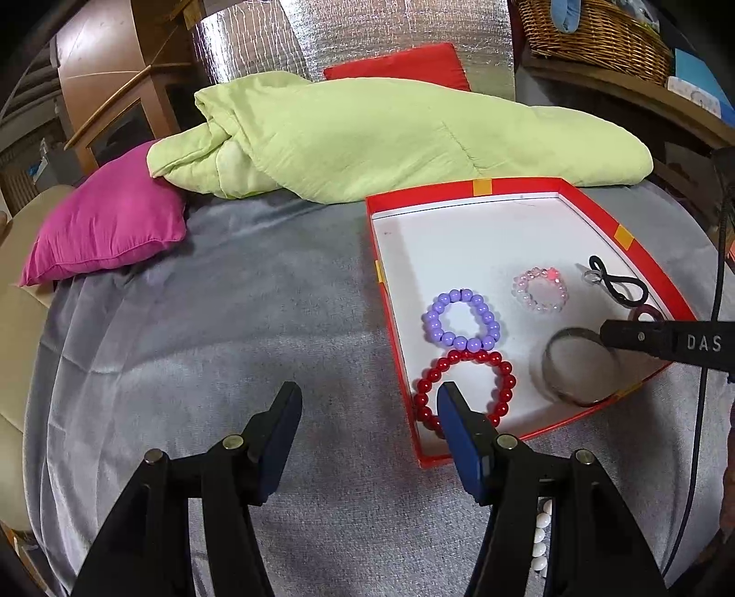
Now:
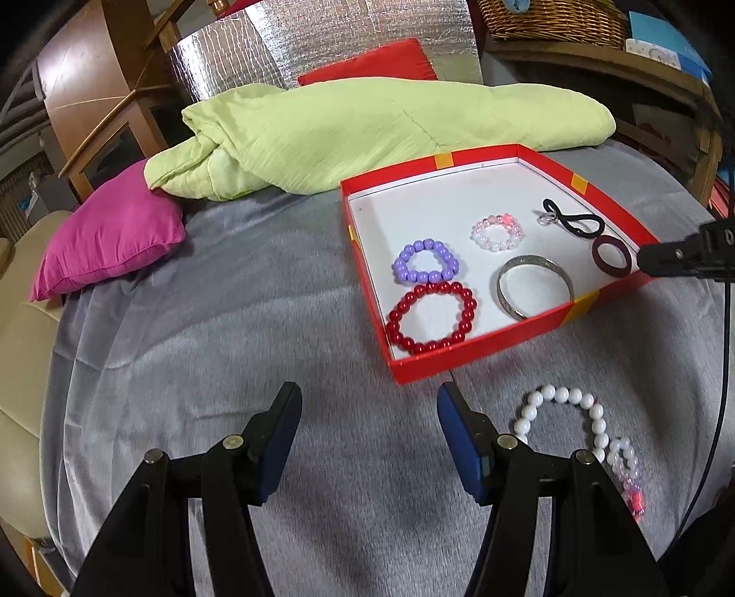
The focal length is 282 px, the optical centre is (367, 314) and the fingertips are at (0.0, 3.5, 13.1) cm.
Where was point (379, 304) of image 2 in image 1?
[405, 365]
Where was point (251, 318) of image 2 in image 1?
[253, 356]
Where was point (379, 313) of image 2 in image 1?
[405, 378]
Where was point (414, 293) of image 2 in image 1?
[448, 360]
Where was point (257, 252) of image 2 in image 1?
[264, 268]
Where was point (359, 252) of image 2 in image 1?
[386, 293]
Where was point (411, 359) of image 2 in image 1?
[439, 445]
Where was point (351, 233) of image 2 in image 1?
[378, 270]
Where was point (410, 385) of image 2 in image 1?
[435, 469]
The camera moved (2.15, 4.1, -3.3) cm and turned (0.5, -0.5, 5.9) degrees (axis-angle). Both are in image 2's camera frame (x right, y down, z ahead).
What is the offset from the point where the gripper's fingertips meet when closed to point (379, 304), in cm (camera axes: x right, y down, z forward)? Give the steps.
Same point in image 1: (405, 365)
Lens distortion: small
With the camera's turn undone = (405, 365) rotated by (-0.5, 0.5, -5.9) degrees = (413, 363)
Parallax in y = 363 - 304 = 59 px
Pixels from centre = 363 - 314 = 49 px
Depth = (focal length * move down - pixels from centre * move ahead) / parallax = (282 * 4.1 - 49 * (-3.3)) / 59 = (1156.2 - (-161.7)) / 59 = 1317.9 / 59 = 22.3 cm
Right of the camera = (x - centre x) * depth / focal length = (379 - 367) * 22.3 / 282 = 0.9 cm
Down from the camera = (y - centre y) * depth / focal length = (304 - 314) * 22.3 / 282 = -0.8 cm
From the fingertips = (right, down, depth) - fingertips = (0.9, -0.8, 22.3) - (0.0, 3.5, 13.1) = (0.9, -4.3, 9.2) cm
Between the fingers? no
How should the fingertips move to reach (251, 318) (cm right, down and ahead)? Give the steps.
Same point in image 1: (253, 356)
Lens distortion: small
With the camera's turn undone = (253, 356) rotated by (-0.5, 0.5, -5.9) degrees = (261, 370)
Parallax in y = 370 - 318 = 52 px
Pixels from centre = 370 - 314 = 56 px
Depth = (focal length * move down - pixels from centre * move ahead) / parallax = (282 * 4.1 - 56 * (-3.3)) / 52 = (1156.2 - (-184.8)) / 52 = 1341 / 52 = 25.8 cm
Right of the camera: about -11.3 cm
Down from the camera: about 0.4 cm
From the fingertips = (right, down, depth) - fingertips = (-11.3, 0.4, 25.8) - (0.0, 3.5, 13.1) = (-11.3, -3.1, 12.7) cm
Between the fingers? no
